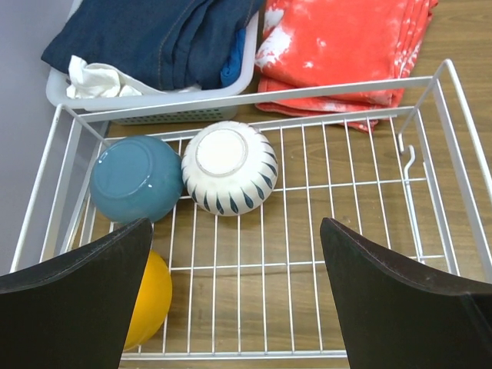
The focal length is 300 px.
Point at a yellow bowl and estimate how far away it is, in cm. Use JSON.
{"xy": [149, 300], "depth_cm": 29.2}
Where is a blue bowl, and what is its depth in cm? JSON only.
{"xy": [137, 179], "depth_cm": 32.9}
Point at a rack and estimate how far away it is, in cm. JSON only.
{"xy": [346, 193], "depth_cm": 38.3}
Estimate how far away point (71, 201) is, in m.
0.440
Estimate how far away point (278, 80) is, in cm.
41.4
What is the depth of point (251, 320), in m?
0.344
